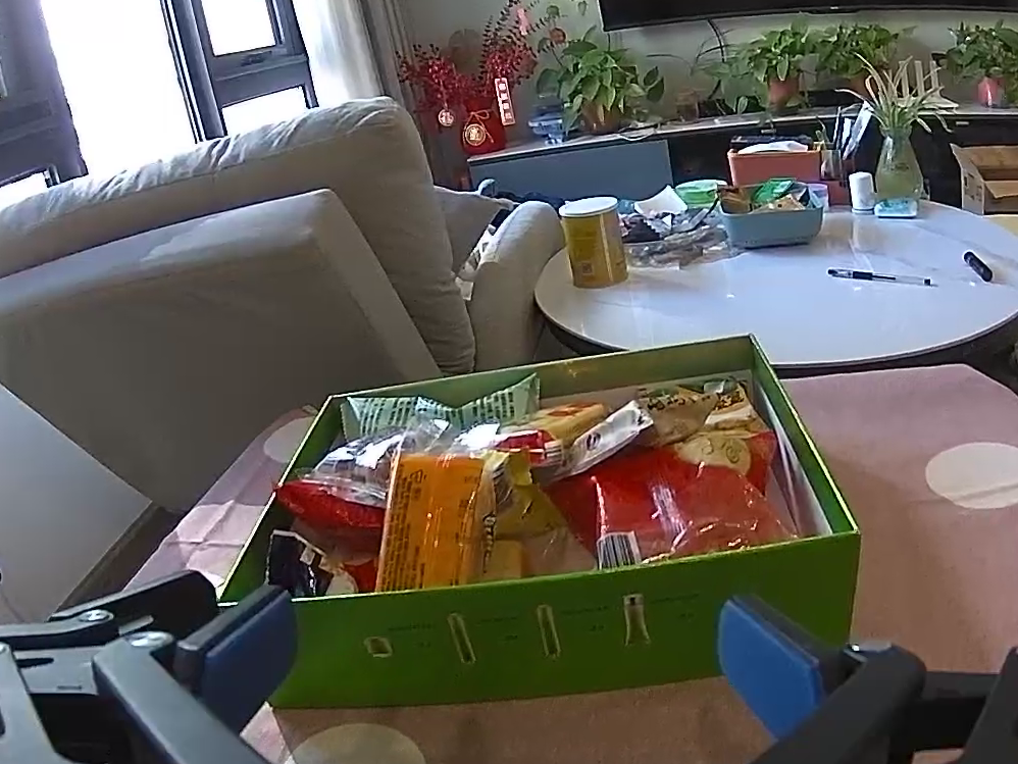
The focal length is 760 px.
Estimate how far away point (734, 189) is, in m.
1.15
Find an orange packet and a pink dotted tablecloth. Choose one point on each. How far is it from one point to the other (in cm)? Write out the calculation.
Orange packet: pixel (440, 522), depth ≈ 31.7 cm
Pink dotted tablecloth: pixel (990, 548), depth ≈ 32.5 cm
Offset across the image ≈ 27.5 cm
Depth offset = 32.5 - 31.7 = 0.8 cm
Total distance = sqrt(offset across the image^2 + depth offset^2) = sqrt(27.5^2 + 0.8^2) = 27.5 cm
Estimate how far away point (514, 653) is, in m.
0.31
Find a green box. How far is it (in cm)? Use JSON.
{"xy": [562, 640], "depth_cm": 30.2}
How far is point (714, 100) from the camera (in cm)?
231.6
